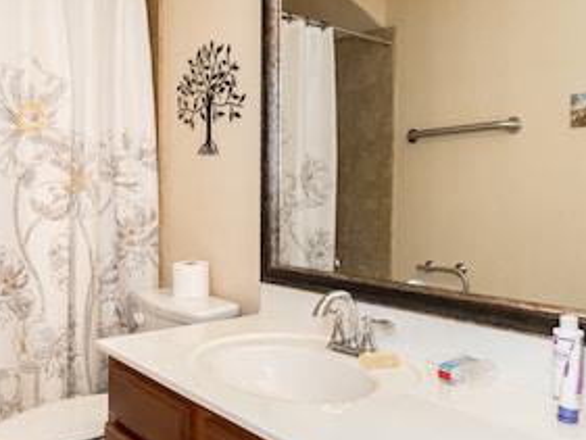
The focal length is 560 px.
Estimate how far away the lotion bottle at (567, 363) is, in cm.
97.2
